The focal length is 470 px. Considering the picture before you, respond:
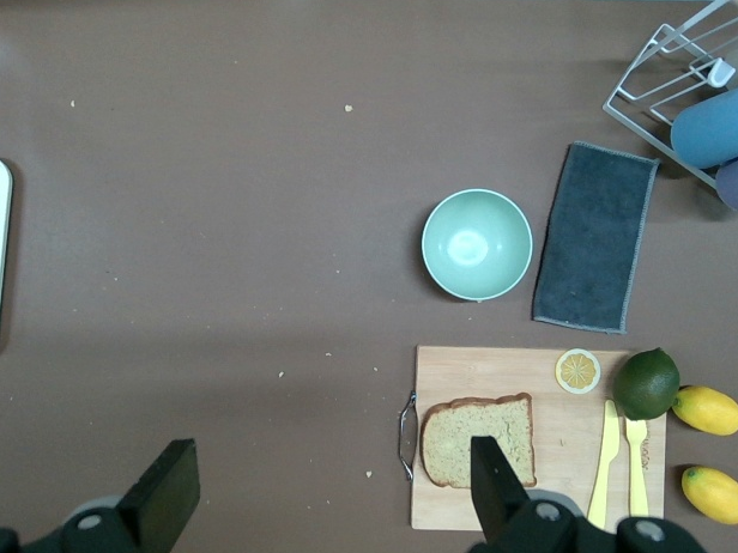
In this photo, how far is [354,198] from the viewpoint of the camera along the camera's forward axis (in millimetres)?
602

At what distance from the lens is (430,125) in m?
0.605

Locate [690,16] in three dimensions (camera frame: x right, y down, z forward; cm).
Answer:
(42.8, -34.7, 61.4)

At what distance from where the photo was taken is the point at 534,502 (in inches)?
4.42

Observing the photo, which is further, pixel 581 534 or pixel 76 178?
pixel 76 178

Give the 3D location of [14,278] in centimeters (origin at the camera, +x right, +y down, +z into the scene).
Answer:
(-45.7, 0.2, 59.0)

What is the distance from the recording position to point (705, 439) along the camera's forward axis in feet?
2.008

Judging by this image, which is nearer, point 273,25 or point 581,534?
point 581,534

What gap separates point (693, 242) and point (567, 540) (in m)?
0.658

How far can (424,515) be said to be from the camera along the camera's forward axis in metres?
0.592

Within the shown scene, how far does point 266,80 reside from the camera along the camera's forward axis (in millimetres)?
599

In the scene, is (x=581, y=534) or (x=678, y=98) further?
(x=678, y=98)

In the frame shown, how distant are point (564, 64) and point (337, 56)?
11.85 inches

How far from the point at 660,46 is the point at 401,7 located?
332 millimetres

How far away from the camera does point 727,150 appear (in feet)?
1.698

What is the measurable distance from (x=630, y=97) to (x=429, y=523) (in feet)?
2.021

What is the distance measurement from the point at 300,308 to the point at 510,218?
0.287 meters

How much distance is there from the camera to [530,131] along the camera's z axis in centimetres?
60.9

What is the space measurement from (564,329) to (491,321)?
0.321ft

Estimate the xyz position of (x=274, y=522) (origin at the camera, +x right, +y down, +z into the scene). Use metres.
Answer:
(-0.122, 0.320, 0.598)

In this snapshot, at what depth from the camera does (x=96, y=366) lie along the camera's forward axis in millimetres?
592
